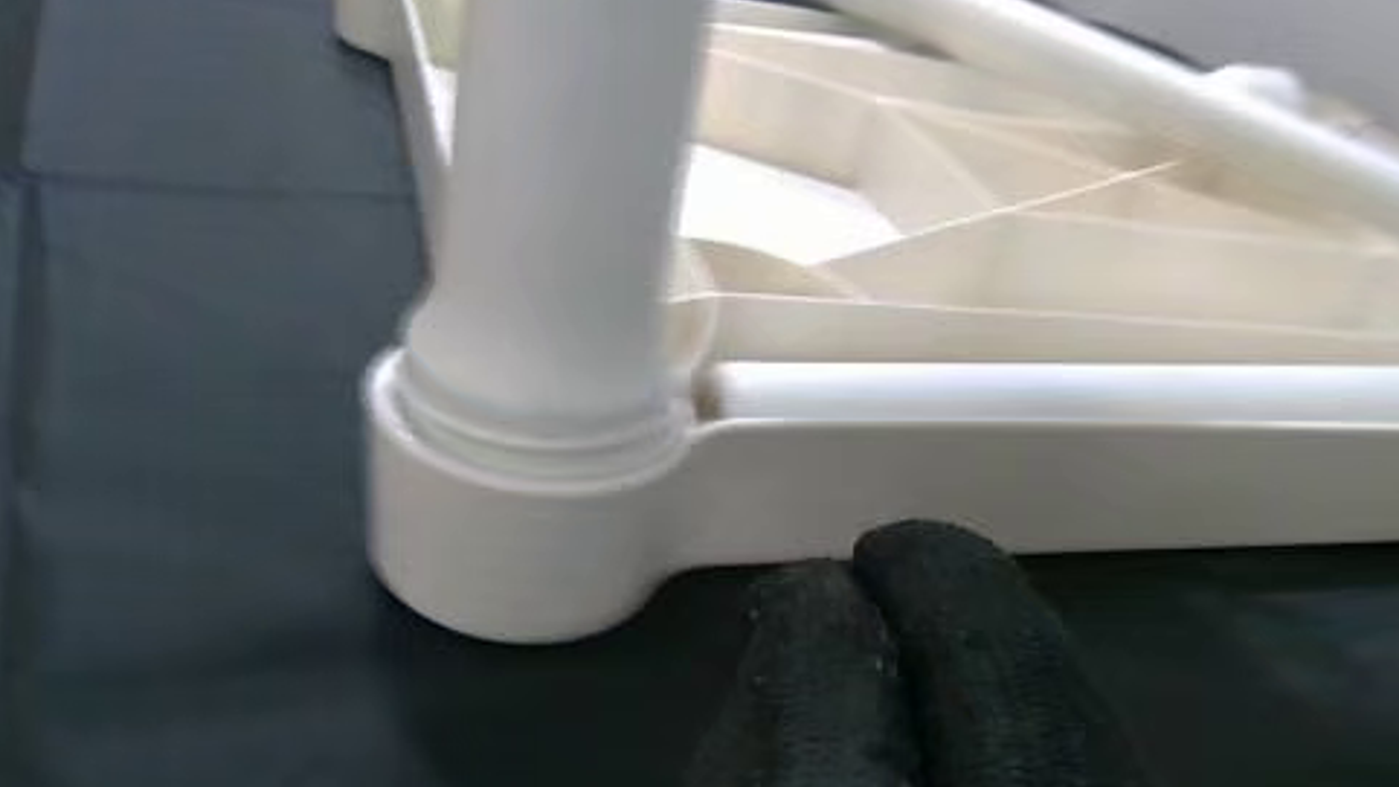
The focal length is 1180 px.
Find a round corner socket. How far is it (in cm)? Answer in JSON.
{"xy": [509, 561], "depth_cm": 18.8}
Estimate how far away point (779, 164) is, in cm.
39.4
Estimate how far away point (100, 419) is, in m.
0.224
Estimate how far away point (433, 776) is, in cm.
17.3
